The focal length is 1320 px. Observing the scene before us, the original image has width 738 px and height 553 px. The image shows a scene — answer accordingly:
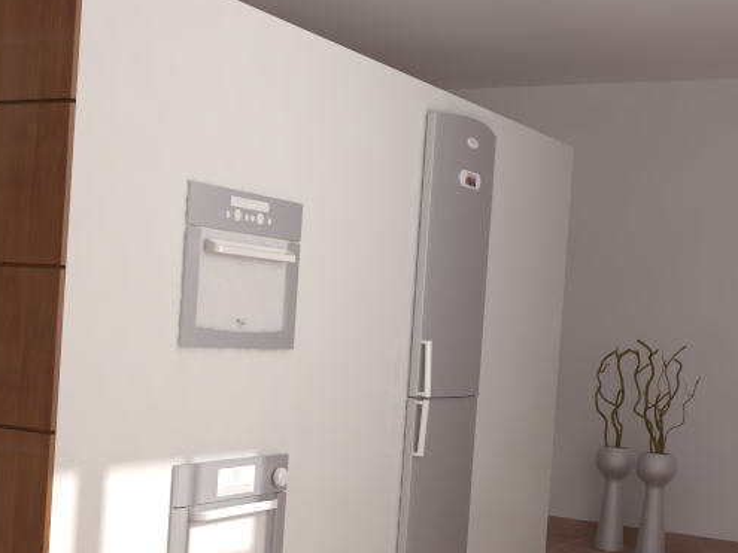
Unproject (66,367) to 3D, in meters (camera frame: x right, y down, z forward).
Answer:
(-0.73, 0.22, 3.16)

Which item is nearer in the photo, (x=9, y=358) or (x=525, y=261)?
(x=9, y=358)

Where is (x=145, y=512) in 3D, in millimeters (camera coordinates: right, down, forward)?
(-596, 629, 3467)

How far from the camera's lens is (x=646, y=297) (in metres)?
7.29

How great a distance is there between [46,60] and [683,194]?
4.73 meters

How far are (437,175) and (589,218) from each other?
8.84 feet

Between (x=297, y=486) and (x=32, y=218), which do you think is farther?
(x=297, y=486)

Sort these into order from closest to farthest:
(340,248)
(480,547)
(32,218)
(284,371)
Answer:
(32,218), (284,371), (340,248), (480,547)

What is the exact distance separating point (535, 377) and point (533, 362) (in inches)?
3.4

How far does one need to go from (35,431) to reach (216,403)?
0.71m

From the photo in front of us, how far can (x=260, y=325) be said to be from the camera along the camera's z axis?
394 cm

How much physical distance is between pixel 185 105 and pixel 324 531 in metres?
1.58

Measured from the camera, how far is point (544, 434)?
6.27 meters

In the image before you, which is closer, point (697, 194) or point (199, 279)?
point (199, 279)

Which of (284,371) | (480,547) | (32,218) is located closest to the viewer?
(32,218)

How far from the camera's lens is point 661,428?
6.86 m

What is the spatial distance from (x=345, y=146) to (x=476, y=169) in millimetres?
953

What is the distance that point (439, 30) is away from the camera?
634 centimetres

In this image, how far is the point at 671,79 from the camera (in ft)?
23.9

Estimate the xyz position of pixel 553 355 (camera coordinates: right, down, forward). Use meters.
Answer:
(0.86, 0.38, 6.33)

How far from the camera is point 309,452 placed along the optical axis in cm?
426

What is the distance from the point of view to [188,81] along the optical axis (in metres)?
3.57

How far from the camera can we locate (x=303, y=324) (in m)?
4.19
